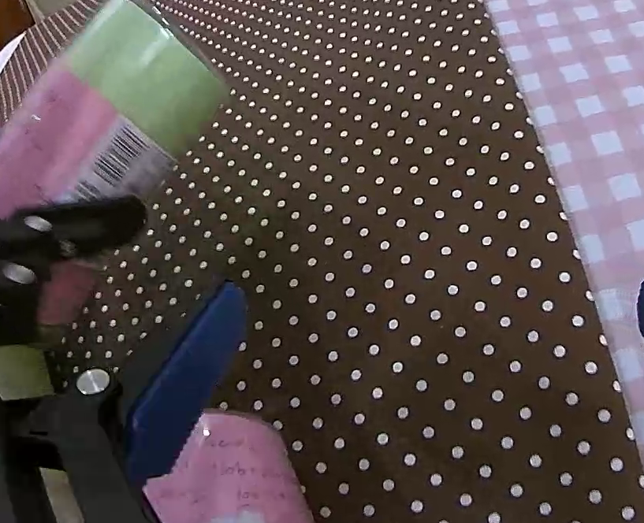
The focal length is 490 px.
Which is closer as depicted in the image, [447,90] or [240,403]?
[240,403]

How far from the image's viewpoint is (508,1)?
24.0cm

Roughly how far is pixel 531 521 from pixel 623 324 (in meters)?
0.07

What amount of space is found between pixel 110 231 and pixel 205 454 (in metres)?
0.08

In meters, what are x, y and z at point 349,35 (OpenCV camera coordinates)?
(0.013, -0.137, 0.274)

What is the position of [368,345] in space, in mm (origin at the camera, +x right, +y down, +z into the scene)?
(16, 32, 181)

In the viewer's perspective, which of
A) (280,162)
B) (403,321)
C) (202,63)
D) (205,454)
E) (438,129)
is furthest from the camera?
(280,162)

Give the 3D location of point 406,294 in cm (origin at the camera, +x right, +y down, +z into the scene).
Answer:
(3.1, 1.3, 18.3)

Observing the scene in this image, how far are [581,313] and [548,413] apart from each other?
37mm

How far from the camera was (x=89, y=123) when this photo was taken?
0.15 metres

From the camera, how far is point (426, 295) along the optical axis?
180mm

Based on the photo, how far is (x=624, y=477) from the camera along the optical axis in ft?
0.40

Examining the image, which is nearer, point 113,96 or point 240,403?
point 113,96

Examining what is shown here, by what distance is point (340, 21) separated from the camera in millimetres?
285

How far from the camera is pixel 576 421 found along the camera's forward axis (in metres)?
0.14

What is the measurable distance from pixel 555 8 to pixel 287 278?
208 mm

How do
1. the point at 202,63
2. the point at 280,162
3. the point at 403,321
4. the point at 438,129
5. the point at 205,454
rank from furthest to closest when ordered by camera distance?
the point at 280,162 → the point at 438,129 → the point at 403,321 → the point at 202,63 → the point at 205,454

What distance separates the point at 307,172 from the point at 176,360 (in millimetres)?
156

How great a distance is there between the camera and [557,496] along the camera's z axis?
129 mm

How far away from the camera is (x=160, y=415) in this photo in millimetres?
84

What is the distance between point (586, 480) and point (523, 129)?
0.15 meters

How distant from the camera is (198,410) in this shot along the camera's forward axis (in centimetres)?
9.9
